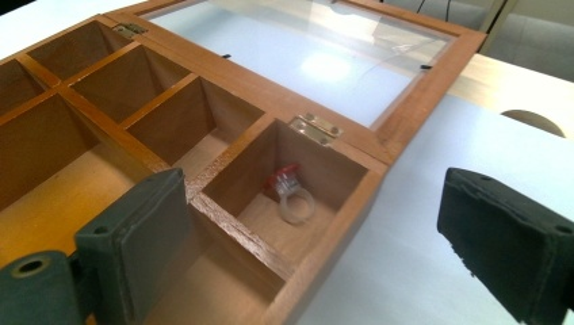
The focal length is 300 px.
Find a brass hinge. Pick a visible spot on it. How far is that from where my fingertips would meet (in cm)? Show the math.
Where the fingertips would meet: pixel (309, 179), depth ≈ 11.2 cm
Brass hinge: pixel (317, 129), depth ≈ 15.5 cm
Ahead = object depth − fingertip depth = 15.5 − 11.2 = 4.3 cm
Right of the fingertips ≈ 0.7 cm
Down from the fingertips ≈ -2.4 cm
Total distance = √(ahead² + right² + down²) = √(4.3² + 0.7² + (-2.4)²) = 5.0 cm
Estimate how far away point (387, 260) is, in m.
0.16
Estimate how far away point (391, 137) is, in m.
0.15
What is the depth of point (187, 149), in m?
0.21
